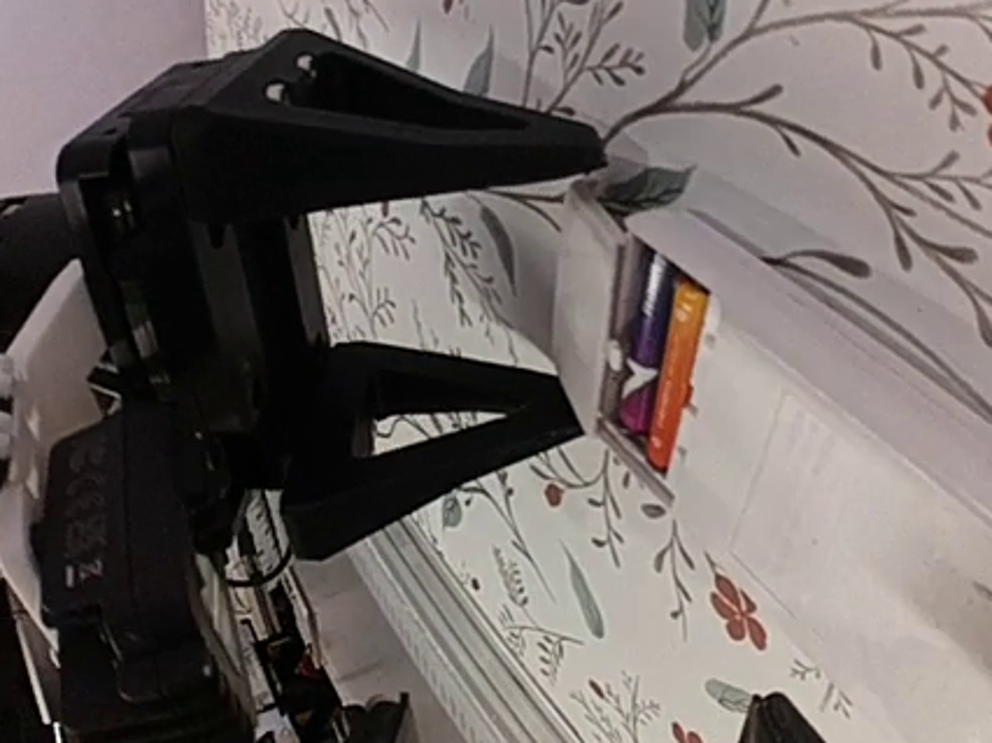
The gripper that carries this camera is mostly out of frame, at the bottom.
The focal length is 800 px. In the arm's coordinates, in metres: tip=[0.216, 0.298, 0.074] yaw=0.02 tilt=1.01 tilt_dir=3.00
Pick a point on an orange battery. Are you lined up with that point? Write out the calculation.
Orange battery: pixel (690, 301)
Going straight down, the gripper lands at: (827, 602)
Offset right in the picture ≈ -0.035 m
Offset up in the picture ≈ 0.043 m
Picture right, in the arm's axes = (cos(yaw), sin(yaw)) = (cos(0.02), sin(0.02)) = (1.000, 0.020)
Picture up, in the arm's axes = (-sin(yaw), cos(yaw)) = (-0.020, 1.000)
Move = offset right × picture right + offset up × picture up = -0.035 × (1.000, 0.020) + 0.043 × (-0.020, 1.000) = (-0.036, 0.042) m
Goal = tip + move = (0.216, 0.298) + (-0.036, 0.042) = (0.180, 0.340) m
Distance to move = √((-0.036)² + 0.042²) = 0.055 m
Lined up (within 0.02 m)? 0.055 ≥ 0.02, so no
